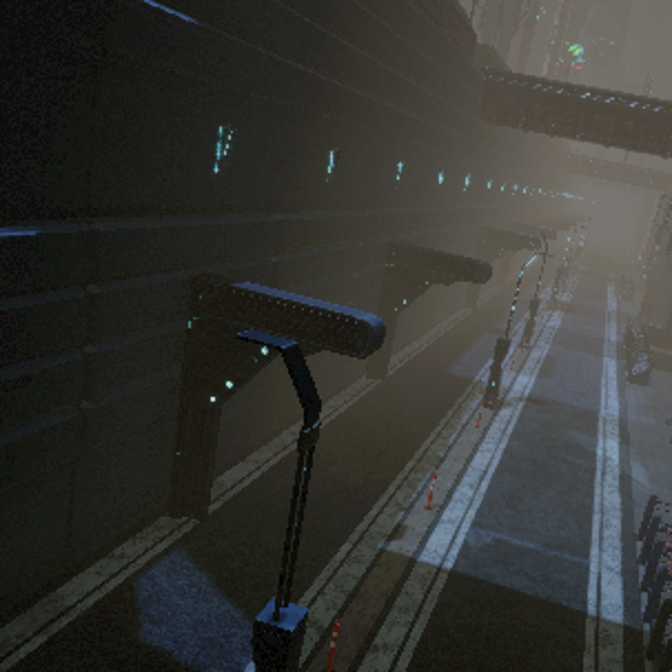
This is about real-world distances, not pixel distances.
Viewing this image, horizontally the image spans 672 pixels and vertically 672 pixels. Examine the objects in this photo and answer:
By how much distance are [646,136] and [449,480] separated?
67.2ft

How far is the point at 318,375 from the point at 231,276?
24.5ft

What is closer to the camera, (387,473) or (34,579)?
(34,579)

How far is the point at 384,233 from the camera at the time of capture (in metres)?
23.8

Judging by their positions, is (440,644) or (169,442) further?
(169,442)

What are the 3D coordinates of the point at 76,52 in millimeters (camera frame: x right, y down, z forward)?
(-3297, -3669, 10074)

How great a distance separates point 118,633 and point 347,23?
13.7m

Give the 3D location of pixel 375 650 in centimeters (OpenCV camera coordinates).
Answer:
(69, 520, 1140)

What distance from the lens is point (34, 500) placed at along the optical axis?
11.3 metres

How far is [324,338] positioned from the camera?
41.6 feet

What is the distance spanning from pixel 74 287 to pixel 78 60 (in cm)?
306

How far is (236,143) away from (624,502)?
13423 mm

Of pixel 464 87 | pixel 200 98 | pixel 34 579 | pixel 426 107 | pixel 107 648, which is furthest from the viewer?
pixel 464 87

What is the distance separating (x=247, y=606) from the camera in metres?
12.1

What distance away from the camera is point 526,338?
34.0 metres

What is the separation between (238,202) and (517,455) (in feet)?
36.7

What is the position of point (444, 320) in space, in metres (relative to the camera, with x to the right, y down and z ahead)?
(5.98, -0.77, 37.70)

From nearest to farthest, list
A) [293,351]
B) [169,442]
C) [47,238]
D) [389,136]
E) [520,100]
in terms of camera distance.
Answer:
[293,351], [47,238], [169,442], [389,136], [520,100]

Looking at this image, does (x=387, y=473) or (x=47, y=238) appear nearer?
(x=47, y=238)

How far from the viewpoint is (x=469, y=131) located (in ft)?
105

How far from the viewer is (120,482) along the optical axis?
43.6 ft

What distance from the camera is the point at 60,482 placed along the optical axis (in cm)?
1176

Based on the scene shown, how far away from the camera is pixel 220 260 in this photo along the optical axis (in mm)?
14425
